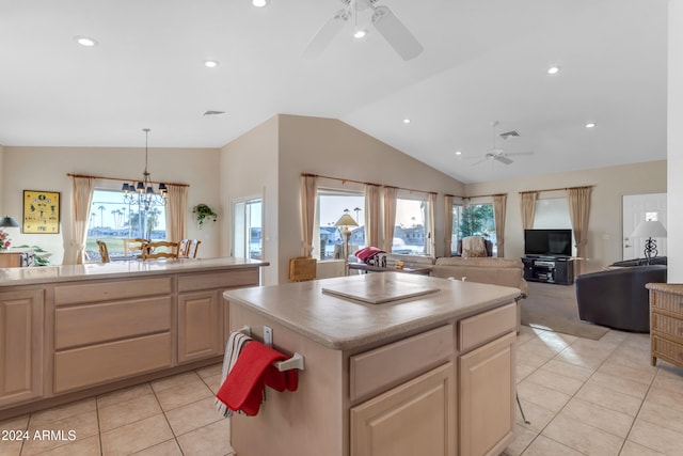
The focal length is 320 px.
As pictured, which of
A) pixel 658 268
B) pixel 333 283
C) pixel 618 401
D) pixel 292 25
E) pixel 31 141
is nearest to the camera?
pixel 333 283

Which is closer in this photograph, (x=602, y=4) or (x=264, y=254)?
(x=602, y=4)

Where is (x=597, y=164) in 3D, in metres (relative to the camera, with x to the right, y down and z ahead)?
(5.59, -1.38, 7.00)

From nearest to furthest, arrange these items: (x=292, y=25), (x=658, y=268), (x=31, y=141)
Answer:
(x=292, y=25) < (x=658, y=268) < (x=31, y=141)

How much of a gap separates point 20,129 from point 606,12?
7.53 meters

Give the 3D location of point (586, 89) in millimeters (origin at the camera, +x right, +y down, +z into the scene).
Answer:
(3404, -1928, 4449)

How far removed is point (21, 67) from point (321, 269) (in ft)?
15.4

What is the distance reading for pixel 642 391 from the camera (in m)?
2.51

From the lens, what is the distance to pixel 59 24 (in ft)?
8.36

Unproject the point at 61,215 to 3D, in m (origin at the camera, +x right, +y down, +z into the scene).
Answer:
(-5.05, -0.23, 5.77)

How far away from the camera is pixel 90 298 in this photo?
2301 mm

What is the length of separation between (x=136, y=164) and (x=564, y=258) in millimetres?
9419

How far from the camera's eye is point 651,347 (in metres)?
2.95

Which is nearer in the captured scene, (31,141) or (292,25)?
(292,25)

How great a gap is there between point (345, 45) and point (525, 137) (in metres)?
4.40

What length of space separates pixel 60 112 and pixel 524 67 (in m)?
6.11

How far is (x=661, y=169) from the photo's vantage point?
21.0 feet

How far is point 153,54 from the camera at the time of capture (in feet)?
10.4

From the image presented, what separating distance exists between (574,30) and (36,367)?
557cm

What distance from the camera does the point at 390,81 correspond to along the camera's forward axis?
4.48 m

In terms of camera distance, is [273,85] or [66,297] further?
[273,85]

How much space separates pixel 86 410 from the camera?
2.23 meters

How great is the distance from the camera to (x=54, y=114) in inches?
169
